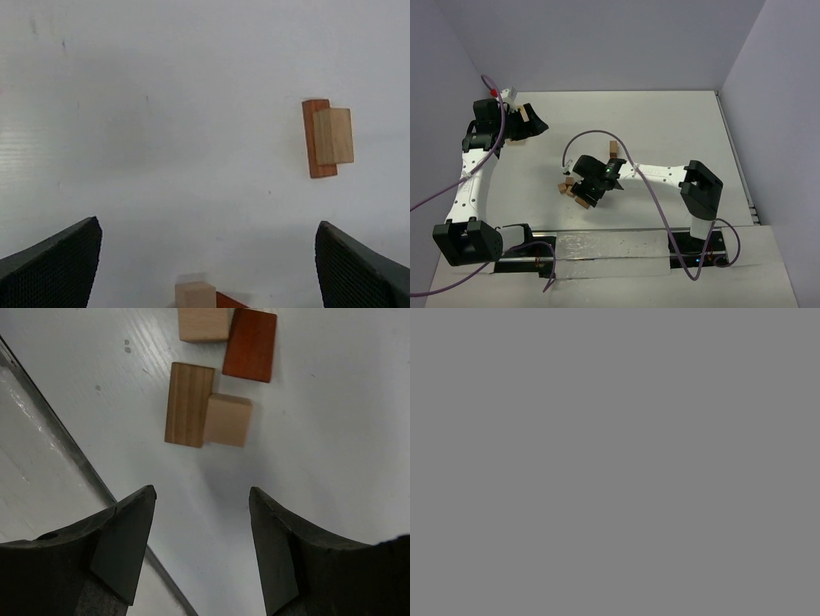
The sideways correction needed to align the end effector with the tower near (x=327, y=138) is 5 inches to the right.
